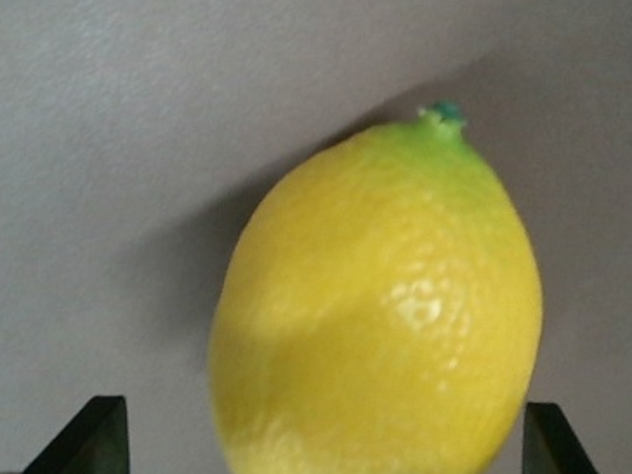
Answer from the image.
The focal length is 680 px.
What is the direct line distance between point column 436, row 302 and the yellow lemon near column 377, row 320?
11 mm
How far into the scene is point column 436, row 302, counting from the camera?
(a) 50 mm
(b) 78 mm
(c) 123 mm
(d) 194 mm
(c) 123 mm
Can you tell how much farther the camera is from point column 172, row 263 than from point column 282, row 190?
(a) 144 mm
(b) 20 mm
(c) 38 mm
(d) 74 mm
(c) 38 mm
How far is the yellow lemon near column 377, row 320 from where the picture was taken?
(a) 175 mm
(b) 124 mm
(b) 124 mm
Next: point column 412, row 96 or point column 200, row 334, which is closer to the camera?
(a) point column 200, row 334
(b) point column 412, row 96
(b) point column 412, row 96
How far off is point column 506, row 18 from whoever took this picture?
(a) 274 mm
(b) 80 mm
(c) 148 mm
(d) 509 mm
(c) 148 mm
